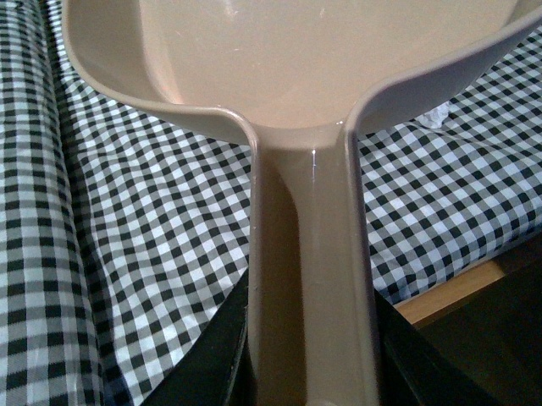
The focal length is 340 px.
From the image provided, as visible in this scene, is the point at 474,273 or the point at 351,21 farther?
the point at 474,273

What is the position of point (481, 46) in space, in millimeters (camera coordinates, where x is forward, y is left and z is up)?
(86, -55, 41)

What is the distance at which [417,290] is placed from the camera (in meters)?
0.328

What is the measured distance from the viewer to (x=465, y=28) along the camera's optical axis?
0.517 feet

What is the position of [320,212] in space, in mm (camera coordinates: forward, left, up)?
(95, -14, -2)

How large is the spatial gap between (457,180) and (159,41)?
0.311 metres

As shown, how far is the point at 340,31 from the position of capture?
176 millimetres

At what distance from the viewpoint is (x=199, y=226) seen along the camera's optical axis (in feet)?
1.115

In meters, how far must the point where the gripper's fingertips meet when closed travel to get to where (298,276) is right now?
0.010

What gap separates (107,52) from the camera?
0.587ft

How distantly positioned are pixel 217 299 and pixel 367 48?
231 millimetres

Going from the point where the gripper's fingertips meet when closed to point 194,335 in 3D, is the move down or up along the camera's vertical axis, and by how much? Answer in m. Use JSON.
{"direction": "down", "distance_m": 0.086}

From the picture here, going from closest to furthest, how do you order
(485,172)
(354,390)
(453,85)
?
(354,390)
(453,85)
(485,172)

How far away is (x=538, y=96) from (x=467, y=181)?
0.163 m

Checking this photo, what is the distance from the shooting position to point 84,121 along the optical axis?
43.6 centimetres

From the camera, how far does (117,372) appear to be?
27.3 cm

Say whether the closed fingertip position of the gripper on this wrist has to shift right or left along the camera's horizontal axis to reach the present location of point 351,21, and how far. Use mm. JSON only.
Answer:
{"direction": "right", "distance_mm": 33}

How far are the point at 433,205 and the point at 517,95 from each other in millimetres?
201

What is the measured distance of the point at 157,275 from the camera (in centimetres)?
31.7

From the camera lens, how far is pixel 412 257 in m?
0.323

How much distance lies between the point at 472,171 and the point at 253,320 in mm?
362

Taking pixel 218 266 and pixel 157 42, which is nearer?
pixel 157 42

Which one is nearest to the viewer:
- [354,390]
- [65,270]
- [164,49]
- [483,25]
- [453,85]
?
[354,390]

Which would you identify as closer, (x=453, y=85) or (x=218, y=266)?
(x=453, y=85)

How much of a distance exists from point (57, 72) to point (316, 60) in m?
0.483

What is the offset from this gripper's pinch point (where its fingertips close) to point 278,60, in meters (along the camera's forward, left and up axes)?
(0.081, 0.005, 0.101)

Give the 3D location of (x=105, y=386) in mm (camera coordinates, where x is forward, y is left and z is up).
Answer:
(269, 132, -144)
